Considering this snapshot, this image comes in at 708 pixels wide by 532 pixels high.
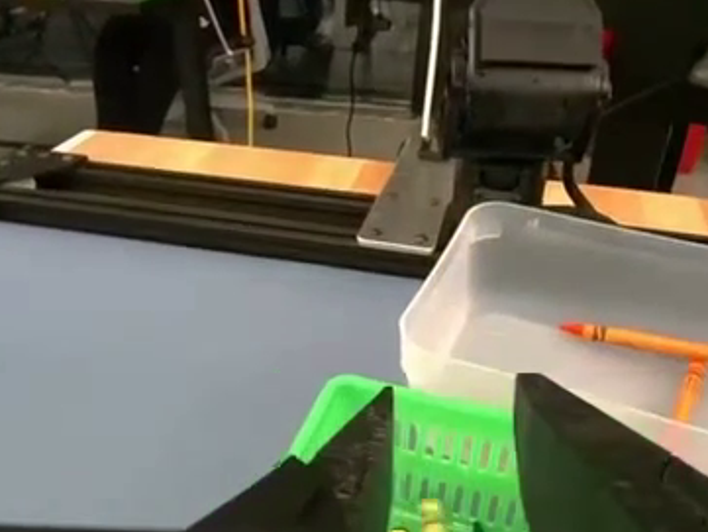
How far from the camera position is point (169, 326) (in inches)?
14.15

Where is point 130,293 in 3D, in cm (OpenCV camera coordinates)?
(-13.3, 1.7, 38.5)

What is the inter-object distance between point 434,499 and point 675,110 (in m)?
0.541

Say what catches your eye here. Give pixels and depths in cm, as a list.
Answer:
- green tray [432, 503]: 25.0 cm

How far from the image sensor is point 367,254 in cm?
40.3

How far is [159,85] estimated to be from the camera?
2085 mm

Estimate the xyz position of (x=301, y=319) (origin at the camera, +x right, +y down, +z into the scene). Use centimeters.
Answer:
(-3.0, 3.1, 36.6)

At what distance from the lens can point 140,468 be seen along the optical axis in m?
0.276

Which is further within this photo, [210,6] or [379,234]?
[210,6]

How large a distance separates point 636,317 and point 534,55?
0.149m

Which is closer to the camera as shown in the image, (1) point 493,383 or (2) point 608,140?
(1) point 493,383

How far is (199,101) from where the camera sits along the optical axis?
6.442 ft

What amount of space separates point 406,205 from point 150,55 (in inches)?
71.16

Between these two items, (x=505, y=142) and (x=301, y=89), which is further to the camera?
(x=301, y=89)

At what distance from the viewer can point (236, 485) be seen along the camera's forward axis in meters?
0.269

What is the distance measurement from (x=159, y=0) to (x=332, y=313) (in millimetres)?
1503

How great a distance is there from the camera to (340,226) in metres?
0.424

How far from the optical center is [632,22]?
0.607 m
